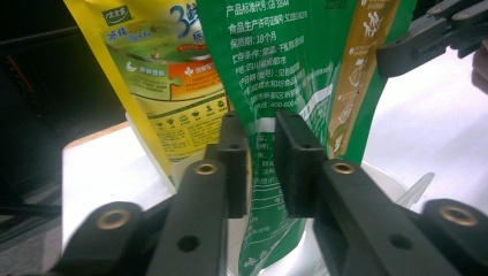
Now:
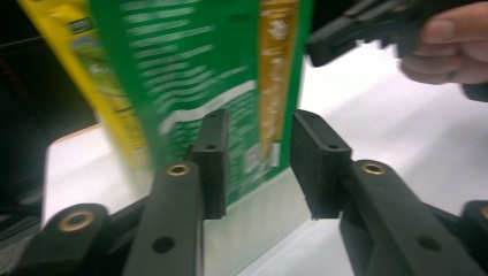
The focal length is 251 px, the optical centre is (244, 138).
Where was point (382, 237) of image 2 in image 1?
on the gripper
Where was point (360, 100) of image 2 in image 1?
[405, 107]
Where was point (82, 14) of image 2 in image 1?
[119, 2]
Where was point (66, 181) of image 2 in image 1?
[84, 190]
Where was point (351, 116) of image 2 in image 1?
[399, 125]
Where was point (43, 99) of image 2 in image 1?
[49, 96]
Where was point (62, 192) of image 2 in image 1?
[81, 204]
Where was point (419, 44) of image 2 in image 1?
out of view
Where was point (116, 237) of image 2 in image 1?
on the gripper
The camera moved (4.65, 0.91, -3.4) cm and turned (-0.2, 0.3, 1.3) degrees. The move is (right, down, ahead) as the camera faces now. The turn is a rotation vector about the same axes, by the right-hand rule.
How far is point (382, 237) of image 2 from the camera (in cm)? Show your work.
Same point in image 1: it moves with the camera, so can't triangulate
Depth ≈ 5.6 cm
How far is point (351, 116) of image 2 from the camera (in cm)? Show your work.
Same point in image 1: (399, 125)
Lens distortion: small
With the camera's turn undone = (399, 125) rotated by (0.2, -0.3, -1.3) degrees = (397, 121)
Parallax in x = 397 − 351 = 46 px
Pixels from centre = 397 − 244 = 153 px
Depth = (focal length × move right − pixels from centre × move ahead) ÷ parallax = (251 × 4.65 − 153 × (-3.4)) ÷ 46 = (1167.15 − (-520.2)) ÷ 46 = 1687.35 ÷ 46 = 36.7 cm
